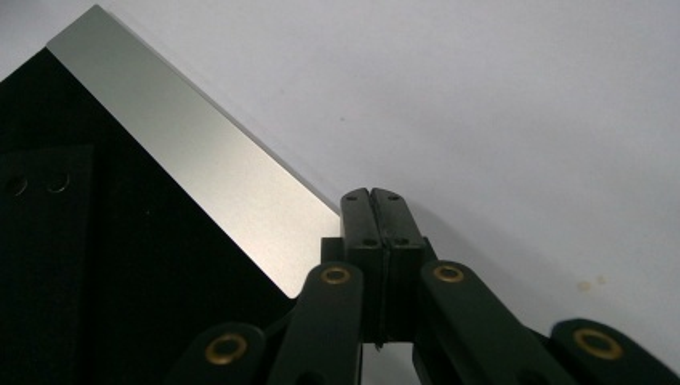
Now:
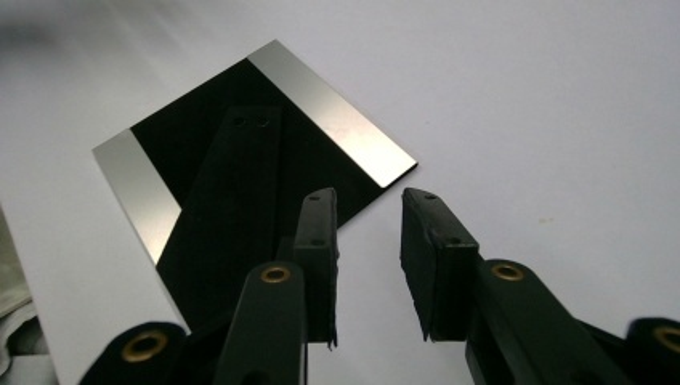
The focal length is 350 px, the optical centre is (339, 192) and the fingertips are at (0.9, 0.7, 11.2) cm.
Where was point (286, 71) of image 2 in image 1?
[113, 64]
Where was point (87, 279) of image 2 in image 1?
out of view
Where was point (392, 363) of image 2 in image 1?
out of view
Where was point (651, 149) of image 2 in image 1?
out of view
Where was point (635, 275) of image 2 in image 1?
out of view
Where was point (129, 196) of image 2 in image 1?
out of view
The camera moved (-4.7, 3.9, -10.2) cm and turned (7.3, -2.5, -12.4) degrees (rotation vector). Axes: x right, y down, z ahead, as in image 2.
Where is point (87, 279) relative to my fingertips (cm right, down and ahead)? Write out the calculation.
Match in image 1: out of view, so can't triangulate
Depth ~ 20.4 cm
Right of the camera ~ -14.9 cm
Down from the camera ~ 5.2 cm
From the fingertips = (right, down, depth) - fingertips = (-14.9, 5.2, 20.4) - (0.9, 0.7, 11.2) = (-15.8, 4.5, 9.2) cm
Would closing now pinch that exact spot? no
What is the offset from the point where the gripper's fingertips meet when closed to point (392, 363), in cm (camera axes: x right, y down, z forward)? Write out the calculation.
Match in image 1: out of view, so can't triangulate
Depth ~ 17.1 cm
Right of the camera = (x - centre x) * depth / focal length = (392 - 339) * 17.1 / 350 = 2.6 cm
Down from the camera = (y - centre y) * depth / focal length = (363 - 192) * 17.1 / 350 = 8.4 cm
From the fingertips = (right, down, depth) - fingertips = (2.6, 8.4, 17.1) - (0.9, 0.7, 11.2) = (1.7, 7.7, 5.9) cm
Would closing now pinch that exact spot? no
